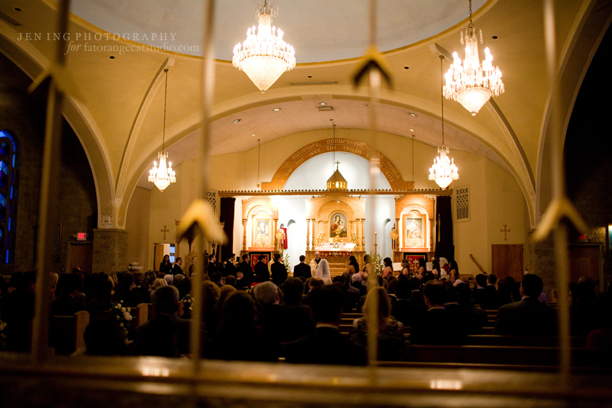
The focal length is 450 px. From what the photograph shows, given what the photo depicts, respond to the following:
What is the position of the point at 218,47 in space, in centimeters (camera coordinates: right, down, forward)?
(-218, -391, 1136)

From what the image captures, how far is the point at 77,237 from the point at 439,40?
38.3 feet

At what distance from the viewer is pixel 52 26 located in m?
9.38

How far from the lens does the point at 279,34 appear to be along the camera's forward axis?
7.41 m

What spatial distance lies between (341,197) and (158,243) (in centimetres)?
721

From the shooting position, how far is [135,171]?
13484mm

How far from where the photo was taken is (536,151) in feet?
37.1

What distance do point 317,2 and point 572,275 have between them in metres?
9.66

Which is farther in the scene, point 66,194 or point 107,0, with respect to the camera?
point 66,194

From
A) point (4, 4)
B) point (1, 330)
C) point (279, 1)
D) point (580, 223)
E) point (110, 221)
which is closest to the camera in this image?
point (580, 223)

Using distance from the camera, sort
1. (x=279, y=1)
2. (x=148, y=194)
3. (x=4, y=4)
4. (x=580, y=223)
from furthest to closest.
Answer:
(x=148, y=194) > (x=279, y=1) > (x=4, y=4) > (x=580, y=223)

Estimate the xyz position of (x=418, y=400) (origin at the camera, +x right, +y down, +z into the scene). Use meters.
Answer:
(0.18, 0.31, 0.73)

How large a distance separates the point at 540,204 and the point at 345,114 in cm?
708

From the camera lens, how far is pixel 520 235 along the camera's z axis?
14305mm

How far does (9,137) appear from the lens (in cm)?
1309

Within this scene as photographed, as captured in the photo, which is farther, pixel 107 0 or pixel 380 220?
pixel 380 220

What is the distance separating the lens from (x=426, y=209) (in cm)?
1691

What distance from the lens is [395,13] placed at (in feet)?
32.9

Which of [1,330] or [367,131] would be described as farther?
[367,131]

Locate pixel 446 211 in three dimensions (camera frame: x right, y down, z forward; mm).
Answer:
(4956, 279, 16062)

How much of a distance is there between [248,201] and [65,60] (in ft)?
56.4

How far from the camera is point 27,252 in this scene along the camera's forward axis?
1309cm

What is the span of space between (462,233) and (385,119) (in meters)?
4.72
